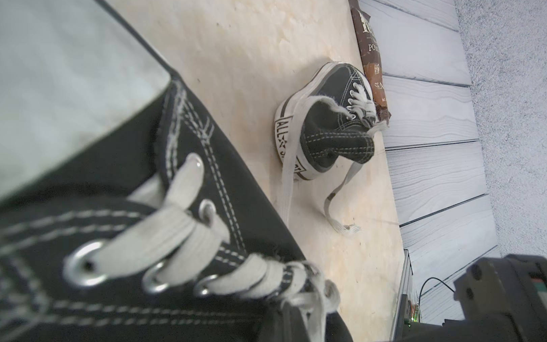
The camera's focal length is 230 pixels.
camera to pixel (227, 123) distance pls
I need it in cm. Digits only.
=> 13.6
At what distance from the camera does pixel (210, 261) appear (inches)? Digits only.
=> 2.6
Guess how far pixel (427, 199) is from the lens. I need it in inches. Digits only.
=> 24.6
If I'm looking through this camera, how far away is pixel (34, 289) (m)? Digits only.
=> 0.038
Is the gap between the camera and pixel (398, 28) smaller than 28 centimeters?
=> Nope.
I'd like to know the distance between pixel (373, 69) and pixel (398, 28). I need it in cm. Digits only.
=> 19.1
